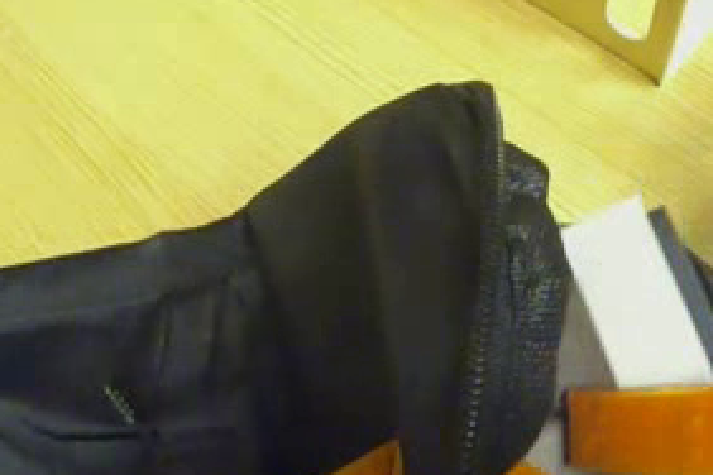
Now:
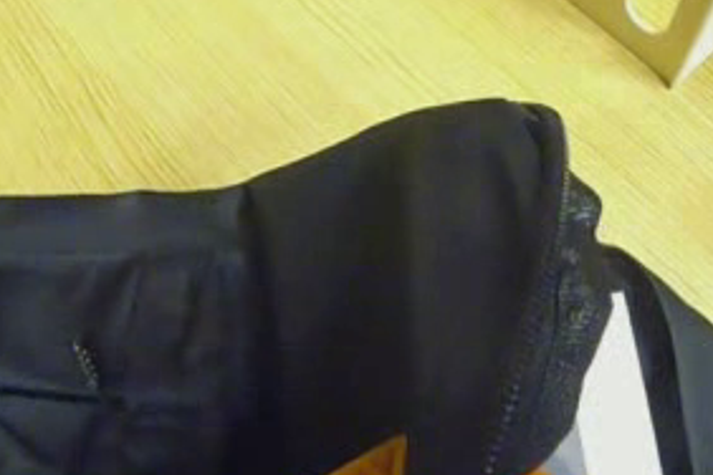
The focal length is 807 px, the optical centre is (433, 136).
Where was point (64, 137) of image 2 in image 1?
[113, 204]
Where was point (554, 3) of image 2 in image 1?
[542, 21]
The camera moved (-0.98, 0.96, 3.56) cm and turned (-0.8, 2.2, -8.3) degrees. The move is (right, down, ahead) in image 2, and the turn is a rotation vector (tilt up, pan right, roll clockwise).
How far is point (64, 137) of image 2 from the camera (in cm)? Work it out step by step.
Match in image 1: (113, 204)
Lens distortion: too large to triangulate
Depth: about 40.5 cm
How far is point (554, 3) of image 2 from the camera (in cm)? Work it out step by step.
Match in image 1: (542, 21)
Lens distortion: too large to triangulate
Depth: about 45.8 cm
